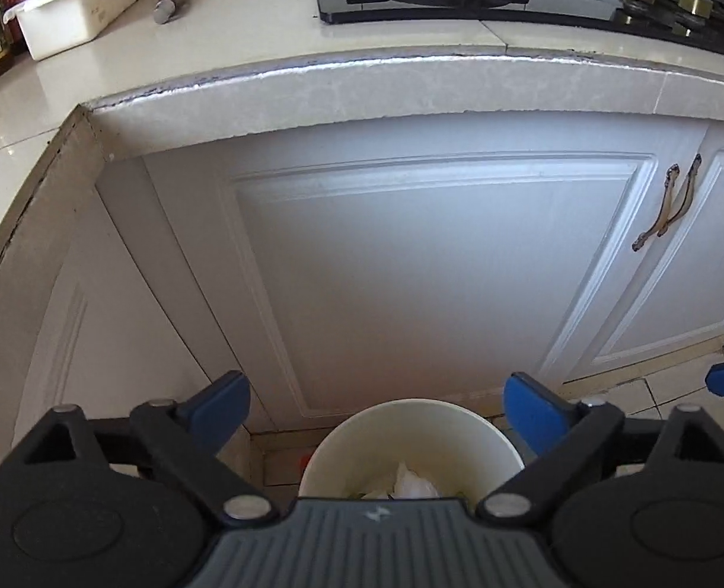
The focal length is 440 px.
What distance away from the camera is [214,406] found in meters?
0.113

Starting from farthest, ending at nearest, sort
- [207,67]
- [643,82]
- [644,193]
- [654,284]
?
[654,284]
[644,193]
[643,82]
[207,67]

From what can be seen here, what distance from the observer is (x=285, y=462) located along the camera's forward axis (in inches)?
33.61

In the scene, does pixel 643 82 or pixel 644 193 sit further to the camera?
pixel 644 193

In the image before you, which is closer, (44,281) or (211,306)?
(44,281)

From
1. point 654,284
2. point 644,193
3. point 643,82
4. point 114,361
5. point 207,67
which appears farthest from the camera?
point 654,284

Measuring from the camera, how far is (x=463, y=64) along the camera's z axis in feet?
0.854

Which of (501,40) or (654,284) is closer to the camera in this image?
(501,40)

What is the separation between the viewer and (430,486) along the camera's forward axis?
62.1cm

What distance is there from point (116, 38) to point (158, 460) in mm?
424

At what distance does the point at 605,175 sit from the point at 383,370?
43.1cm

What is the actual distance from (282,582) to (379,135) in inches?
13.57

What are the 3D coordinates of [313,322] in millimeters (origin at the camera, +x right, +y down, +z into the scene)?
(-61, 36, 557)

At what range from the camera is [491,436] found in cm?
45.3

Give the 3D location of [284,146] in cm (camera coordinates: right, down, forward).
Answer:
(-6.4, -12.1, 34.7)

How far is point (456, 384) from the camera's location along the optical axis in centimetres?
75.6

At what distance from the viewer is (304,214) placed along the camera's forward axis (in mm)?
412

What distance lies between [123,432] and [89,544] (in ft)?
0.140

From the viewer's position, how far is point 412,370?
2.272ft

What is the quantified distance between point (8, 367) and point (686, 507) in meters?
0.244

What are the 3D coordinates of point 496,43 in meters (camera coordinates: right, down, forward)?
(0.090, -0.169, 0.255)

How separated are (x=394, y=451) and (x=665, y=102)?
52.4cm

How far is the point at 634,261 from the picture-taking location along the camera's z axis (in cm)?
52.9
